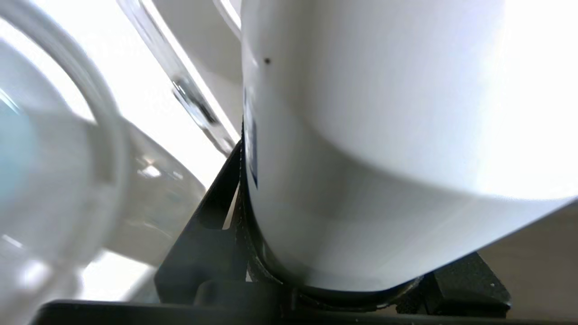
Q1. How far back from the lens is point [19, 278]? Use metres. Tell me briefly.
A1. Point [19, 278] lies at roughly 0.28 m from the camera.

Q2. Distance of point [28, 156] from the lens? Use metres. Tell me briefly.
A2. The distance from the camera to point [28, 156] is 0.33 m.

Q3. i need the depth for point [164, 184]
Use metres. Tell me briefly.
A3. Point [164, 184] is at a depth of 0.33 m.

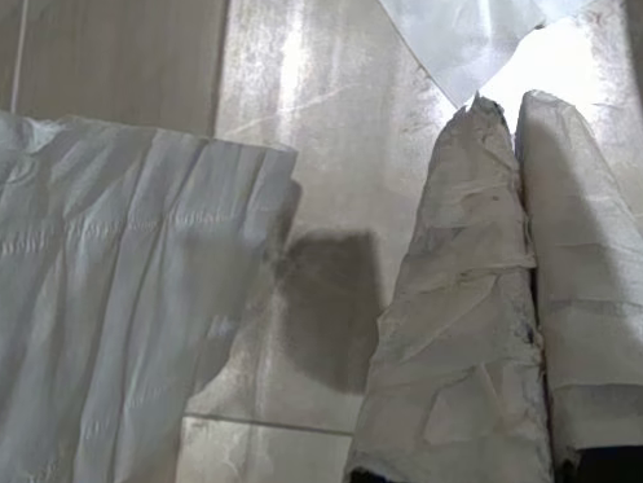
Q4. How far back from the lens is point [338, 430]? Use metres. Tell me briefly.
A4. Point [338, 430] lies at roughly 0.65 m from the camera.

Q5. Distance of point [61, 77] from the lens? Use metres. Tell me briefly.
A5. The distance from the camera to point [61, 77] is 0.41 m.

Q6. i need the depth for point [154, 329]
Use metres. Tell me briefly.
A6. Point [154, 329] is at a depth of 0.26 m.

